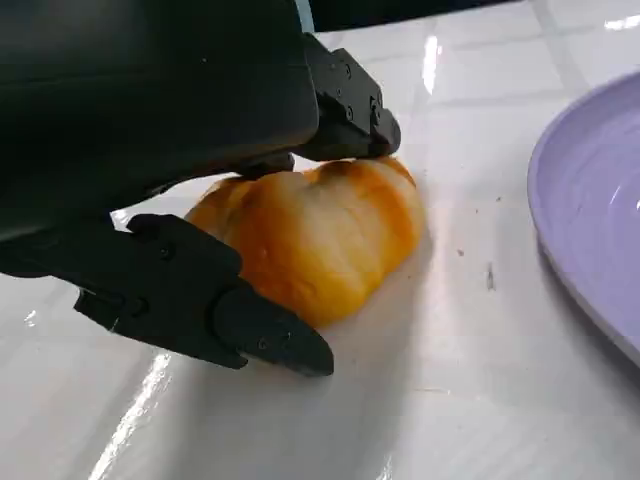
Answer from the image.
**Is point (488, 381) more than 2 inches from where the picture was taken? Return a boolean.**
True

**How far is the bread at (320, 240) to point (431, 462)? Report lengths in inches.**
approx 2.9 inches

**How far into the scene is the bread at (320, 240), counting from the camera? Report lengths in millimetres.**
Looks like 130 millimetres.

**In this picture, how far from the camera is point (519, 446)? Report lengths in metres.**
Somewhere near 0.108 metres.

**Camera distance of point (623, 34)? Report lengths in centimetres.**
The camera is 25.9 centimetres from point (623, 34).

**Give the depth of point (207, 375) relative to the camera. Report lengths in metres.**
0.149 metres.

